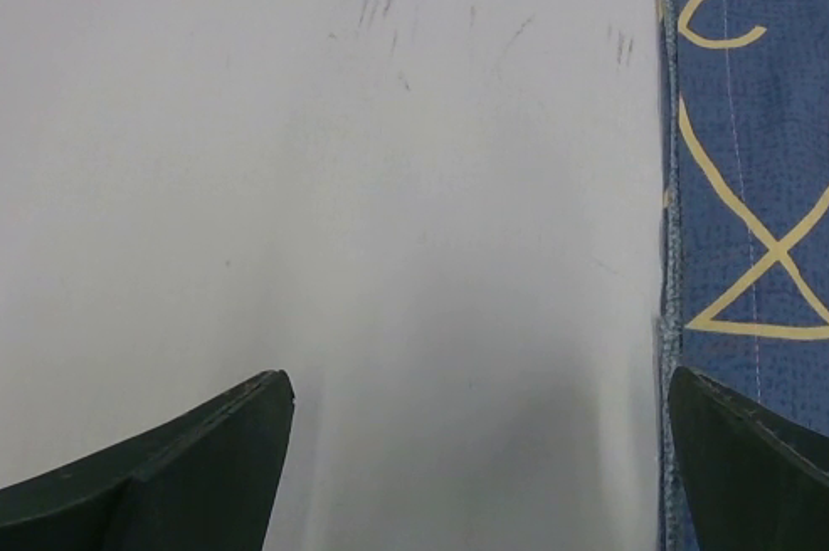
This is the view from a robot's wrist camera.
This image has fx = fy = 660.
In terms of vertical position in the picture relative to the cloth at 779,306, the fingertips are further down.
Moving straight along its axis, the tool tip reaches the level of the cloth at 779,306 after 3.9 centimeters.
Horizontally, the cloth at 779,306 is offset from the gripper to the right.
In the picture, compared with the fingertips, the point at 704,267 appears higher.
